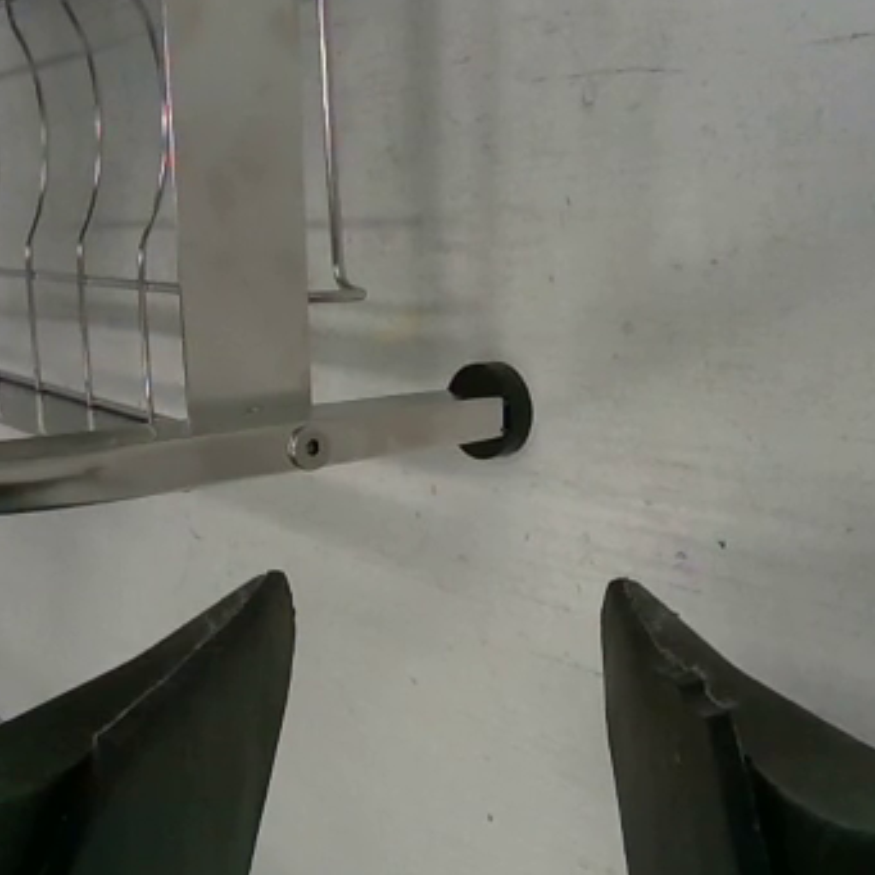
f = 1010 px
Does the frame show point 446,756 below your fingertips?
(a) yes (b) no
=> a
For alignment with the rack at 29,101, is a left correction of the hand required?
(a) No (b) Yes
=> b
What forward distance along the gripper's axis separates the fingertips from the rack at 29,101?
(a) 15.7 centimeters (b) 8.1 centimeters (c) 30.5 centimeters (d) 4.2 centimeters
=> c
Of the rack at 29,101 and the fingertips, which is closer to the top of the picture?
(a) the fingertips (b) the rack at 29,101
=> b
